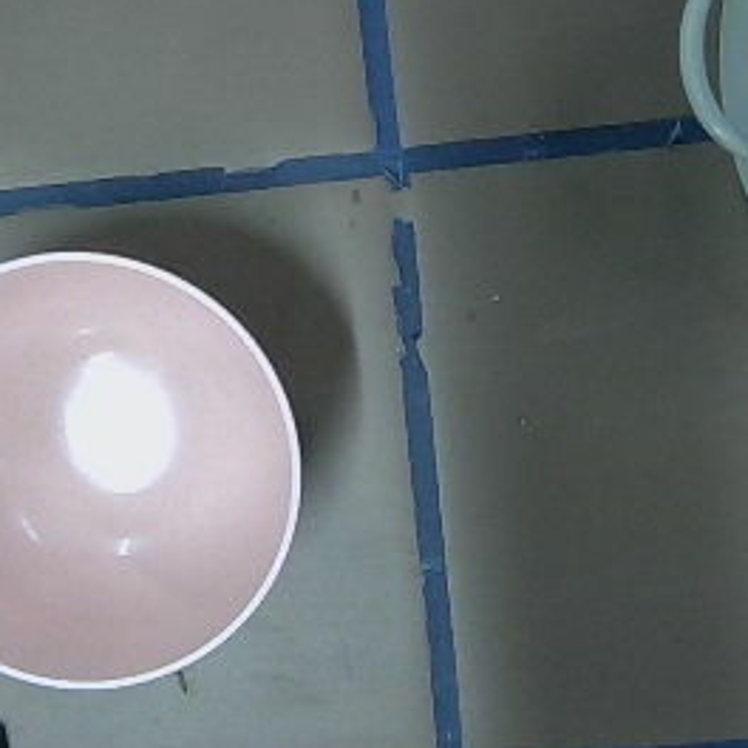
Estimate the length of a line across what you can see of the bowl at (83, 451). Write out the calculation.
Real span ≈ 14.8 cm
Edge pixels: (79, 253), (79, 687)
Apparent span = 687 − 253 = 434 px
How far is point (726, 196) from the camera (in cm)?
48.1
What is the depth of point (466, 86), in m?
0.483
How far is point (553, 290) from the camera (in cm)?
48.9
